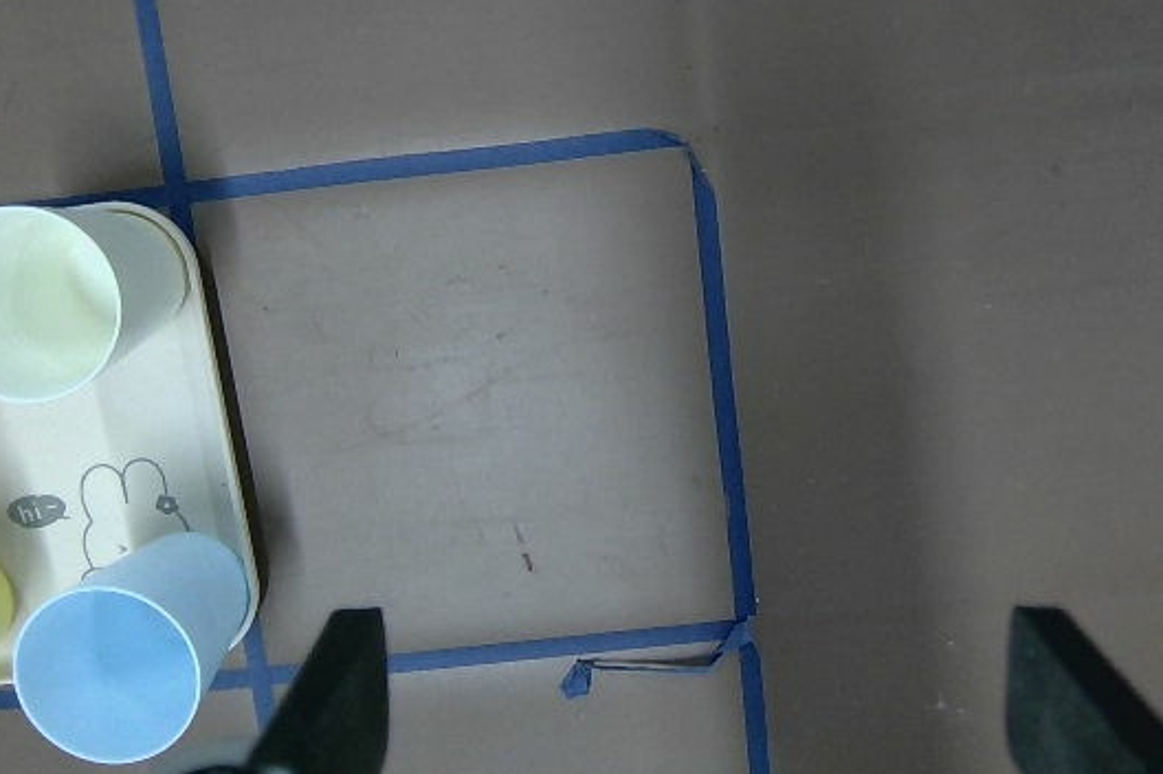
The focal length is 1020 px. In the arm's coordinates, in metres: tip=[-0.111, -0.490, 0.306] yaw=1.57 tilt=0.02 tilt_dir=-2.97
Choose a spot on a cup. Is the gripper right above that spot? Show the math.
Cup: pixel (117, 662)
Where the gripper would land: (662, 323)
Offset right in the picture: about -0.250 m
Offset up in the picture: about -0.146 m
Picture right, in the arm's axes = (cos(yaw), sin(yaw)) = (cos(1.57), sin(1.57)) = (0.001, 1.000)
Picture up, in the arm's axes = (-sin(yaw), cos(yaw)) = (-1.000, 0.001)
Move = offset right * picture right + offset up * picture up = -0.250 * (0.001, 1.000) + (-0.146) * (-1.000, 0.001) = (0.146, -0.250) m
Goal = tip + move = (-0.111, -0.490) + (0.146, -0.250) = (0.035, -0.740) m
Distance to move = sqrt(0.146^2 + (-0.250)^2) = 0.290 m
Lined up (within 0.02 m)? 0.290 >= 0.02, so no
